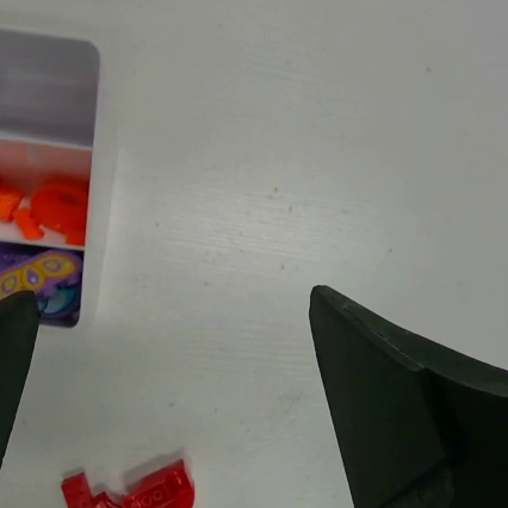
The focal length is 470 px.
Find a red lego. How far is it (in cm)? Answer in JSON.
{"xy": [165, 495], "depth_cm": 31.9}
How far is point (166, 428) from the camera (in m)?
0.34
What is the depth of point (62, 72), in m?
0.26
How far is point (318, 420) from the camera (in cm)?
34.8
